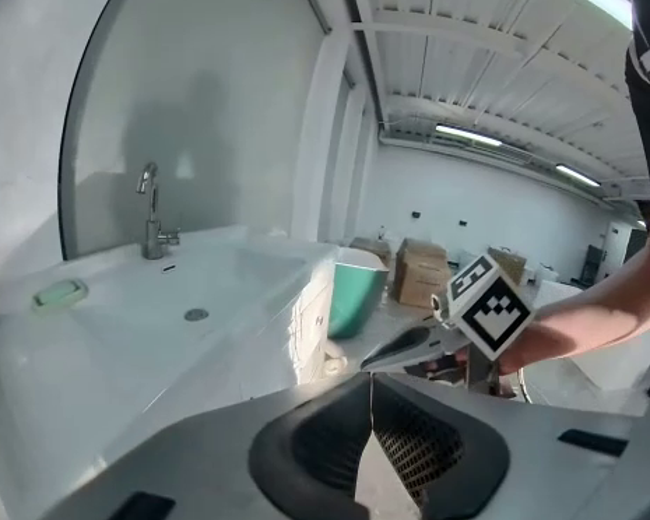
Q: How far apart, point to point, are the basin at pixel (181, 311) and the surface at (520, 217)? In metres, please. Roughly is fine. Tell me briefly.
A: The distance is about 5.6 metres.
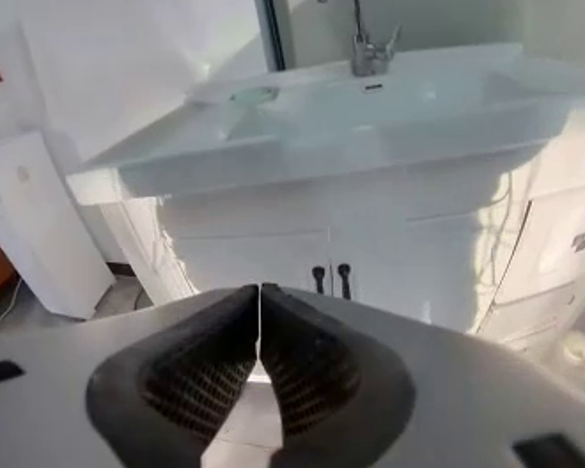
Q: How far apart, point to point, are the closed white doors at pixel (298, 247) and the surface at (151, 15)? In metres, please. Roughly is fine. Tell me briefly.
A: The distance is about 0.7 metres.
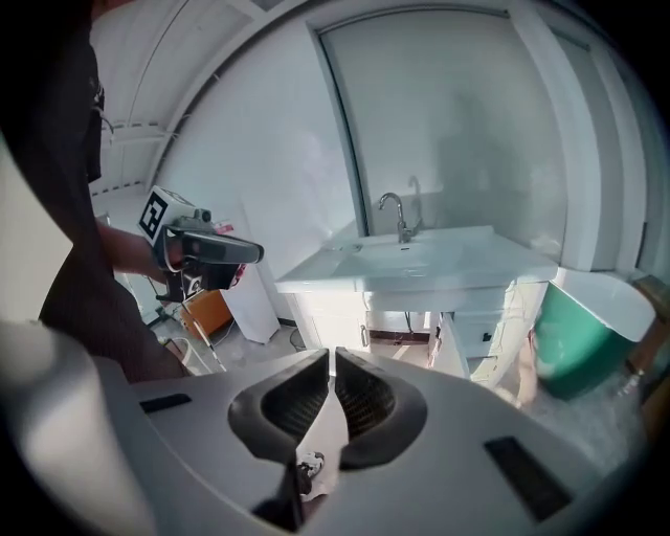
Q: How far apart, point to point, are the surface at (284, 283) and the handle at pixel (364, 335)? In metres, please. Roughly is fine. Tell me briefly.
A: The distance is about 0.4 metres.
